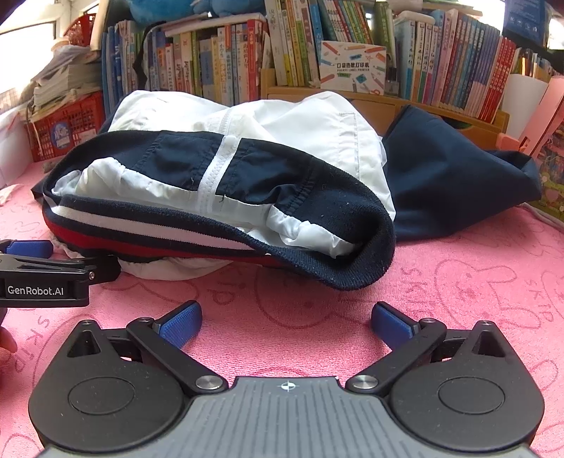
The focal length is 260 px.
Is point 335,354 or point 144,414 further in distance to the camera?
point 335,354

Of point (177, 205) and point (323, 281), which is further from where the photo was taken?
point (177, 205)

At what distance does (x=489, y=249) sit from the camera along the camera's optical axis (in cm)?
20.4

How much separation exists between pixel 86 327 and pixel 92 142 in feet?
0.737

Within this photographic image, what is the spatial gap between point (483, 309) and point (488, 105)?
0.473 m

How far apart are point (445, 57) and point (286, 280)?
0.500m

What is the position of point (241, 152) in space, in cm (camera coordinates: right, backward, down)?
(-3.5, -18.9, -6.9)

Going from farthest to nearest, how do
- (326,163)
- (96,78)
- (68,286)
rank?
1. (96,78)
2. (326,163)
3. (68,286)

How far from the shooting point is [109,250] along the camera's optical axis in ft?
0.520

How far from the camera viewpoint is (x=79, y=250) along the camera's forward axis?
161mm

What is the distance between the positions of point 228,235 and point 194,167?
0.267ft

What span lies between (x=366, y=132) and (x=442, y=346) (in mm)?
219

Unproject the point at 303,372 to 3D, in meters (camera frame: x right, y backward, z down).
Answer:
(0.008, -0.124, 0.066)

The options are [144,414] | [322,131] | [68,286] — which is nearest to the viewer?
[144,414]

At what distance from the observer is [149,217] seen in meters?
0.139

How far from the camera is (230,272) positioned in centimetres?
18.0

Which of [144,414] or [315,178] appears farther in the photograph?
[315,178]

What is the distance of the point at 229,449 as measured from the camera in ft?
0.120

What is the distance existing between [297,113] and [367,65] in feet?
0.740

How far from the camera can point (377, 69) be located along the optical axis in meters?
0.362

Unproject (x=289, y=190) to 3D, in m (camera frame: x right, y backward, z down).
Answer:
(0.001, -0.185, -0.038)

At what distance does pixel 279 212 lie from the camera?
180 mm

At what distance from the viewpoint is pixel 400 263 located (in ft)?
0.623
